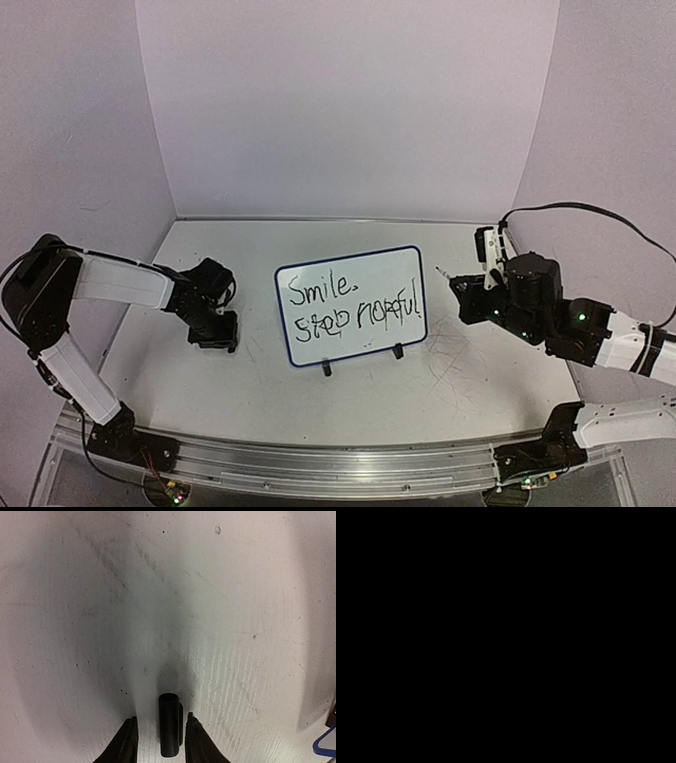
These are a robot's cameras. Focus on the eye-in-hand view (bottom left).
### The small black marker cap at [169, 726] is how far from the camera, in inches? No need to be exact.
3in

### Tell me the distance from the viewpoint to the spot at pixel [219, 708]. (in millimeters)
101mm

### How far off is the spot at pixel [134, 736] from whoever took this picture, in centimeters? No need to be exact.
9cm

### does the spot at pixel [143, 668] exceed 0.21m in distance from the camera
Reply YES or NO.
NO

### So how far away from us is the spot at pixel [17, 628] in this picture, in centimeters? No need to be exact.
7cm

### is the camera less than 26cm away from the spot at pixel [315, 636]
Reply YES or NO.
YES

